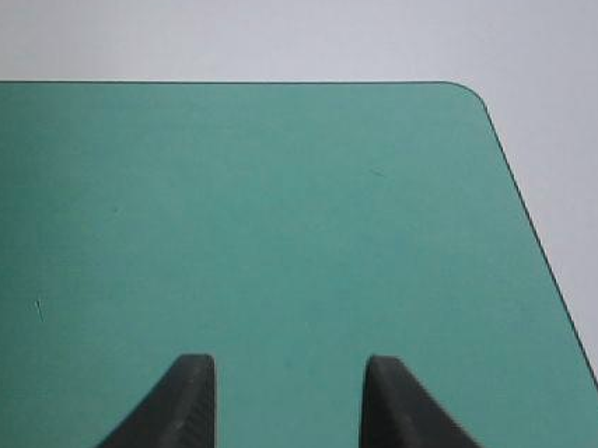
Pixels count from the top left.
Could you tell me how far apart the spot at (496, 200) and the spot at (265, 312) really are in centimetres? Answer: The estimated distance from the spot at (265, 312) to the spot at (496, 200) is 20.4 cm.
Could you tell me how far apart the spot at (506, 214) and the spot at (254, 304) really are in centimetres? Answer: The estimated distance from the spot at (254, 304) to the spot at (506, 214) is 20.6 cm.
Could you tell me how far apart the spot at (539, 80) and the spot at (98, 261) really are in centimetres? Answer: The estimated distance from the spot at (98, 261) to the spot at (539, 80) is 41.2 cm.
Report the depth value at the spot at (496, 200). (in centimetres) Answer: From the look of it, the spot at (496, 200) is 53.2 cm from the camera.
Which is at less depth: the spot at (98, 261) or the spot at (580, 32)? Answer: Of the spot at (98, 261) and the spot at (580, 32), the shallower in depth is the spot at (98, 261).
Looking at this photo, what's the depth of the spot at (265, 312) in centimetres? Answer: The spot at (265, 312) lies at roughly 45.4 cm from the camera.
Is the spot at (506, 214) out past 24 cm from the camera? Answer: yes
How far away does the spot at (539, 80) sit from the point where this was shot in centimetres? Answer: The image puts the spot at (539, 80) at a depth of 62.2 cm.
